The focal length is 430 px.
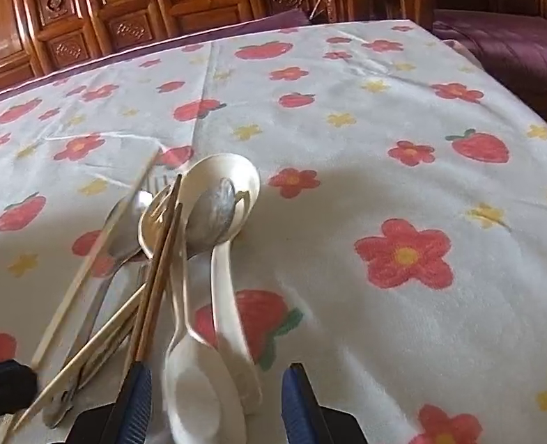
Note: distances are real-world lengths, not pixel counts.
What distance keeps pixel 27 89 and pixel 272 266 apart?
1215 mm

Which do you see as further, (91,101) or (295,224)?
(91,101)

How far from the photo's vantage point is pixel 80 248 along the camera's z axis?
27.2cm

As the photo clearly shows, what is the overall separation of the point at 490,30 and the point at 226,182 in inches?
37.86

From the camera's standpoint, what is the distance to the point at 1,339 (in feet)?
0.70

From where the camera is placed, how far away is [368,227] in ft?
0.82

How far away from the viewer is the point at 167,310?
0.713 ft

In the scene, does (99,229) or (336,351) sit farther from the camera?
(99,229)

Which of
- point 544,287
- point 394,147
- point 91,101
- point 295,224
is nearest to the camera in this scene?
point 544,287

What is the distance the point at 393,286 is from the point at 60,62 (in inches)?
54.19

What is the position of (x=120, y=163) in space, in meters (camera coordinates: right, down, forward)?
(-0.132, -0.054, 0.359)

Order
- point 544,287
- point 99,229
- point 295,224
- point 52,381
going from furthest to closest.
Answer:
point 99,229 → point 295,224 → point 544,287 → point 52,381

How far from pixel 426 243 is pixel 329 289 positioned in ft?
0.21

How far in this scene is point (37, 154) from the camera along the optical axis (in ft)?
1.36

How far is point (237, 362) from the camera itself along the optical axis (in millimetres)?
170

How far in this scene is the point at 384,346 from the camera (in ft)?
0.61

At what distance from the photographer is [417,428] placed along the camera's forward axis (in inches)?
6.03

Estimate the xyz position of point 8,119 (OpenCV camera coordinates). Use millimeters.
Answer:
(-393, -168, 550)

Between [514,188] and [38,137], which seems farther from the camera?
[38,137]

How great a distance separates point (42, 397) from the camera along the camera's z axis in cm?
17.2

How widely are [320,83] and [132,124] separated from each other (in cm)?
20.0

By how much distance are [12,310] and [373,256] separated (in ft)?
0.73

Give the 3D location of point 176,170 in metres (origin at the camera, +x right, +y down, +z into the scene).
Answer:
(-0.076, -0.042, 0.333)
